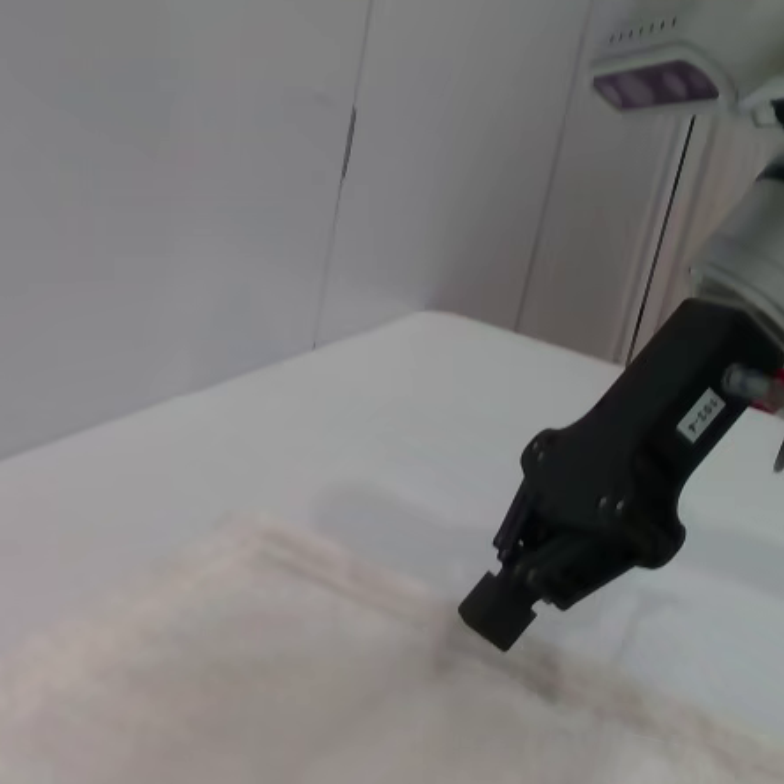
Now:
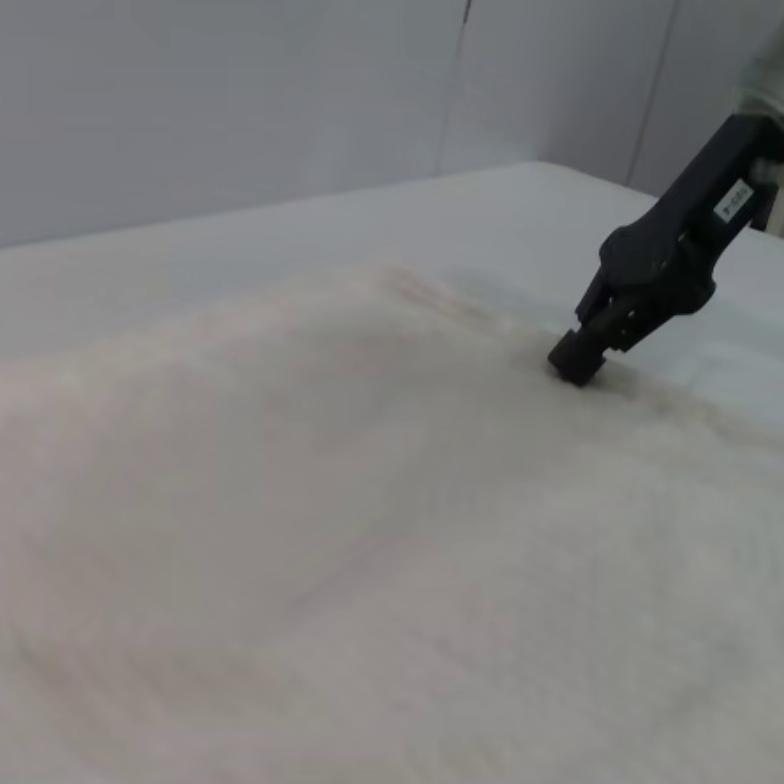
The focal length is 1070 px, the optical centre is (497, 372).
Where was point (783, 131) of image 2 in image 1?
[761, 330]
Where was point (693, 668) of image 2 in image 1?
out of view
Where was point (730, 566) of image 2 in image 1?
out of view
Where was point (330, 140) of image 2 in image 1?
[181, 307]
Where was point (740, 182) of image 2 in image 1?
[710, 392]
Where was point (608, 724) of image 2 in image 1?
out of view
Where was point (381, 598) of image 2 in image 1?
out of view
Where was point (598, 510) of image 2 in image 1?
out of view
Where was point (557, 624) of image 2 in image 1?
out of view
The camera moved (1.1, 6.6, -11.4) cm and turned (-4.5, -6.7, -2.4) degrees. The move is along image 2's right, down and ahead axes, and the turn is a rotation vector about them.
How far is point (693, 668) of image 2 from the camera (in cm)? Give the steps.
Match in image 1: out of view, so can't triangulate
Depth by eye ≈ 34.2 cm
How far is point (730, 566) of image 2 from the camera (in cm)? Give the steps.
Match in image 1: out of view, so can't triangulate
Depth by eye ≈ 40.6 cm
